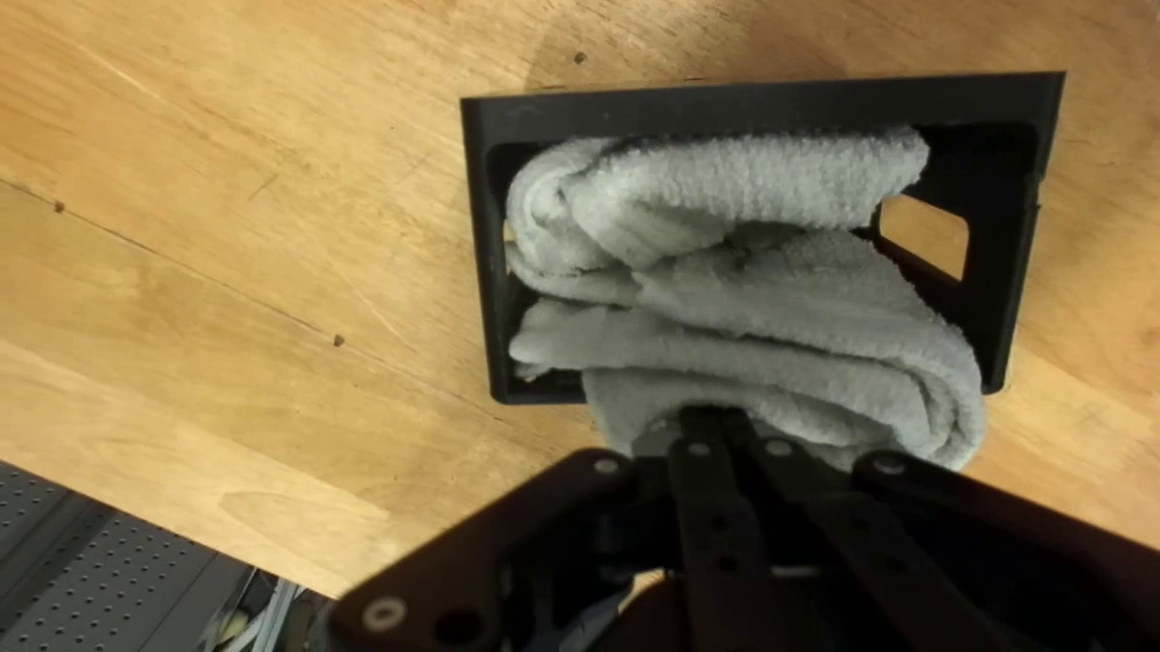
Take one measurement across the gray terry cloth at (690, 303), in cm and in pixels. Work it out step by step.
True size ≈ 9.6 cm
Opposite edges: (532, 307), (920, 299)
Apparent size = √((920 - 532)² + (307 - 299)²) = 388 px
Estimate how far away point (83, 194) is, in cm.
29.7
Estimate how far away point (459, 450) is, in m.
0.34
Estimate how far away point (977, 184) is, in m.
0.17
